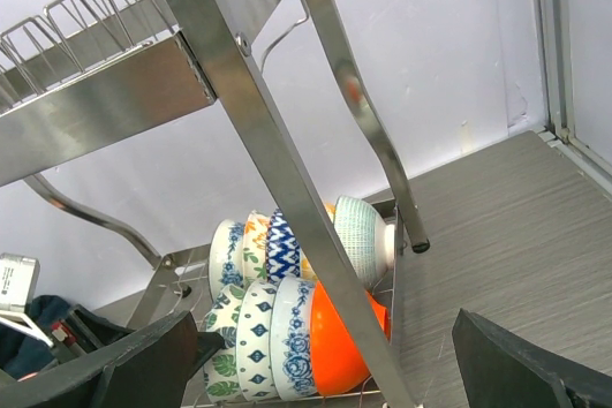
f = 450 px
Question: From the wrist camera view, how far is the plain orange bowl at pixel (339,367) from the fingertips?
1: 60.8 centimeters
2: 23.0 centimeters
3: 14.1 centimeters
4: 37.4 centimeters
Answer: 2: 23.0 centimeters

Question: The rack post at pixel (218,48) - right of the hand or not?
1: Yes
2: No
Answer: 2: No

Question: Determine the axial distance between the fingertips and the rack post at pixel (218,48).
1: 14.7 centimeters
2: 6.3 centimeters
3: 22.4 centimeters
4: 9.6 centimeters
Answer: 4: 9.6 centimeters

